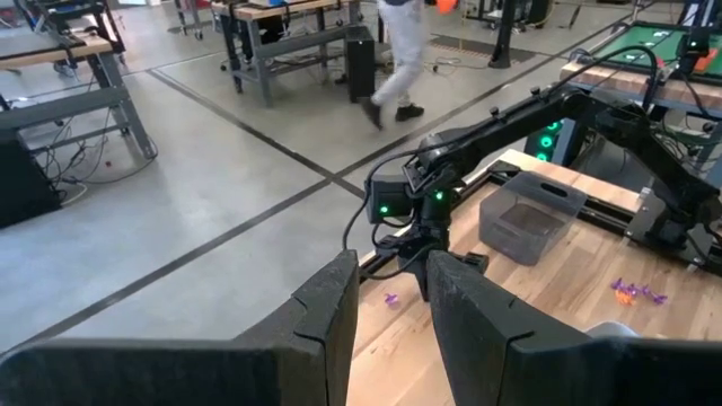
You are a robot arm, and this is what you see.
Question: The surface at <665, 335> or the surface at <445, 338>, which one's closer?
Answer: The surface at <445, 338>

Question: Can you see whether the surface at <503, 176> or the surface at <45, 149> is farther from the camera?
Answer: The surface at <45, 149>

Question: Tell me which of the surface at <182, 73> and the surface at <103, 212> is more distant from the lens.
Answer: The surface at <182, 73>

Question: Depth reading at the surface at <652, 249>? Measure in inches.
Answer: 27.3 inches

